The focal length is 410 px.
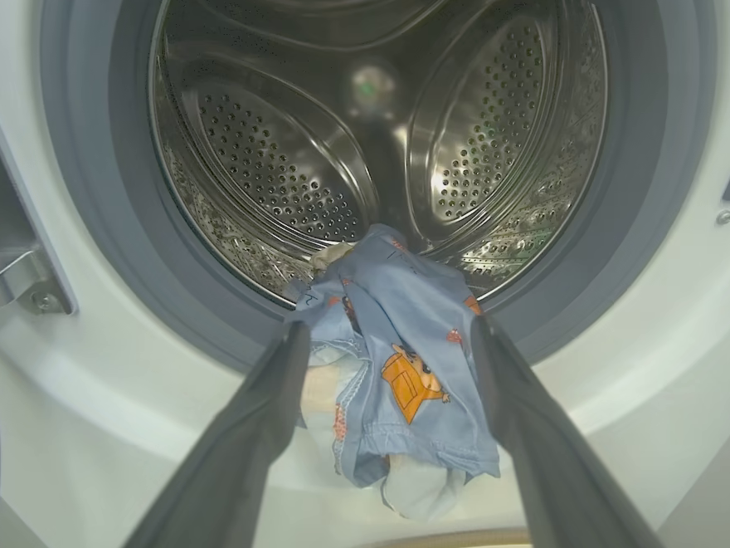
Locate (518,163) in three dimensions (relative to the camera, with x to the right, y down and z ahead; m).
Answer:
(0.219, -0.157, 0.563)

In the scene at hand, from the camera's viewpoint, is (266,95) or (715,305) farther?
(266,95)

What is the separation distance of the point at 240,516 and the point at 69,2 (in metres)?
0.207

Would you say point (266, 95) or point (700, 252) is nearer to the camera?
point (700, 252)

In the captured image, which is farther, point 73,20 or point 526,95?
point 526,95

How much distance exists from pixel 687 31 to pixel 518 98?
37.5 cm

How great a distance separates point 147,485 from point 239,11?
486mm

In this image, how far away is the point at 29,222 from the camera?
21.4cm

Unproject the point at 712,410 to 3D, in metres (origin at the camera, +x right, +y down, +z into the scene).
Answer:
(0.281, 0.110, 0.292)

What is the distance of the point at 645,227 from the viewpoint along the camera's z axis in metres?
0.226

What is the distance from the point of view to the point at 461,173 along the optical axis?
0.581m

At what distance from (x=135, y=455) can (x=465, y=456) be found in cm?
22.4

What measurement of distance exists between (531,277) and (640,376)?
0.109 metres

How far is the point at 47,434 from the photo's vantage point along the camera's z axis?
0.268 m

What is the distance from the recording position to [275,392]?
0.081 m

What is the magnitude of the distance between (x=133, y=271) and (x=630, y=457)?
1.300 ft

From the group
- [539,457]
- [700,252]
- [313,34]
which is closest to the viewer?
[539,457]

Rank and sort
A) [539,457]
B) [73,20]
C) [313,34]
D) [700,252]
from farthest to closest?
1. [313,34]
2. [700,252]
3. [73,20]
4. [539,457]

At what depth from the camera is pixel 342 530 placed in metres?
0.346

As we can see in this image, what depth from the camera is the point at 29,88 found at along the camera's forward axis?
0.606 feet

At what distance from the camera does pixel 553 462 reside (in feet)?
0.202

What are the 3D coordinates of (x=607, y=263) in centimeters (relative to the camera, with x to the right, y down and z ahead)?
(15.3, -0.7, 24.2)

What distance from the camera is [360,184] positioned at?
0.590 m
